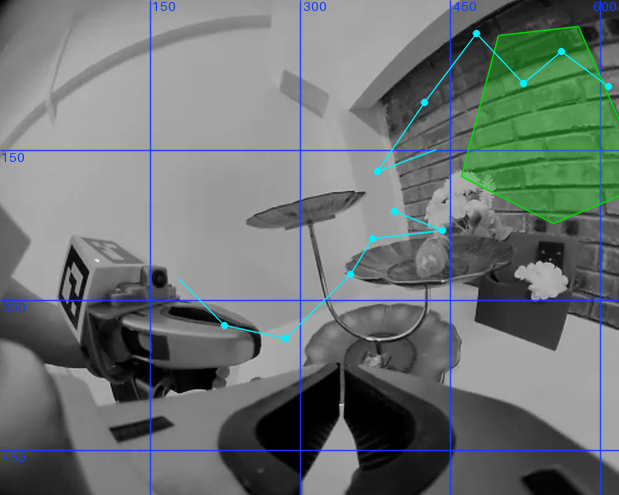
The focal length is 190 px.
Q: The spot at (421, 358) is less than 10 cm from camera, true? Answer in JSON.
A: {"answer": false}
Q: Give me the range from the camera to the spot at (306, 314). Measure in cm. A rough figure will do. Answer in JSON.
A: {"answer_cm": 81}
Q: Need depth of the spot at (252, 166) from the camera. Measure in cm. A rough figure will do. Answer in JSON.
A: {"answer_cm": 75}
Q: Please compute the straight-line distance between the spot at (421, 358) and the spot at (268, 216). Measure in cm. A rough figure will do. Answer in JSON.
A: {"answer_cm": 29}
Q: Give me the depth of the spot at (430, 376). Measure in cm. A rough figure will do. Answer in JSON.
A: {"answer_cm": 17}
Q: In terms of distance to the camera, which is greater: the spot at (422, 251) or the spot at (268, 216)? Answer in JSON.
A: {"answer": "spot at (268, 216)"}
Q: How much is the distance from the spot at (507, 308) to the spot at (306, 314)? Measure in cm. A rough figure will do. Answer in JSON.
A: {"answer_cm": 73}
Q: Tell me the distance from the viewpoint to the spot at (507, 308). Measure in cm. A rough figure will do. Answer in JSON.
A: {"answer_cm": 20}
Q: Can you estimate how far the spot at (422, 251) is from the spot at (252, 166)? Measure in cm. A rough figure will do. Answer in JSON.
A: {"answer_cm": 74}
